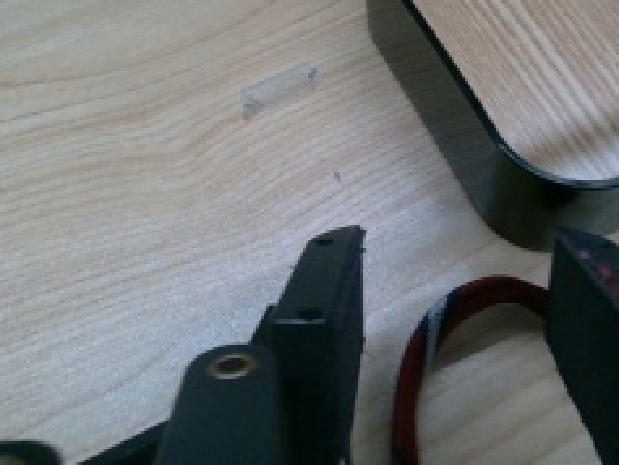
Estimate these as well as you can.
**If you stretched a string from pixel x=197, y=212 straight to the dark red strap at x=411, y=372, how long would it be? (Unit: centimetres)**
6.4 cm

**Camera distance of pixel x=413, y=79? (Unit: centimetres)**
13.8 cm

**Check: the dark red strap at x=411, y=372 nearer than 5.6 cm to camera? Write 1 for yes and 0 for no.**
0

**Can you tell how far the black tray at x=463, y=152 is from the camera? (Unit: centimetres)**
12.4 cm

**Depth of pixel x=197, y=212 from the viewer? (Unit: centimetres)**
14.2 cm

